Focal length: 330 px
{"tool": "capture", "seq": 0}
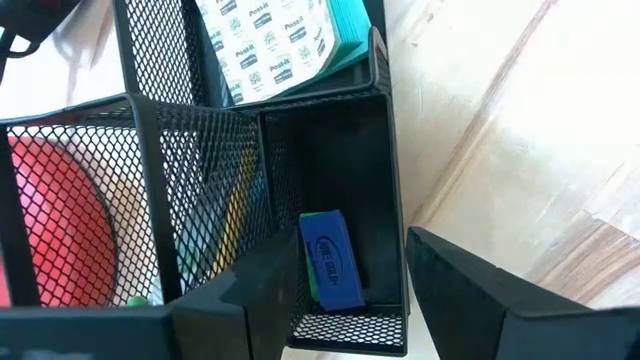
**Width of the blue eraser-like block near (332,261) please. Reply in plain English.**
The blue eraser-like block near (332,261) is approximately 0.9 inches in width.

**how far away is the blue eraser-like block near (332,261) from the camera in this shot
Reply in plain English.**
The depth of the blue eraser-like block near (332,261) is 6.1 inches.

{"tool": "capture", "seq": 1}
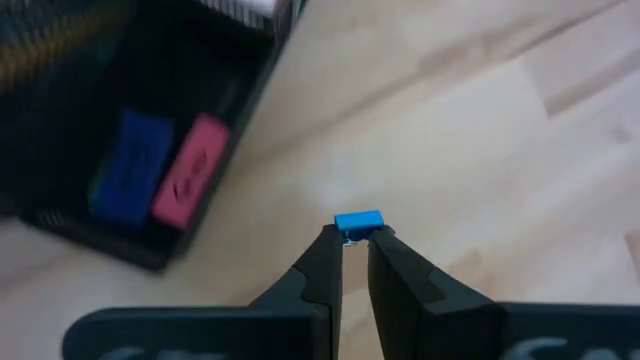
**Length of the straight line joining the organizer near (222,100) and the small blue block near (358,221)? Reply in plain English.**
A string stretched from the organizer near (222,100) to the small blue block near (358,221) would measure 3.7 inches.

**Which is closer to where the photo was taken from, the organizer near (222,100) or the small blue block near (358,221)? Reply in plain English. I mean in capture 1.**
Weighing the organizer near (222,100) against the small blue block near (358,221) for camera distance, the nearer is the small blue block.

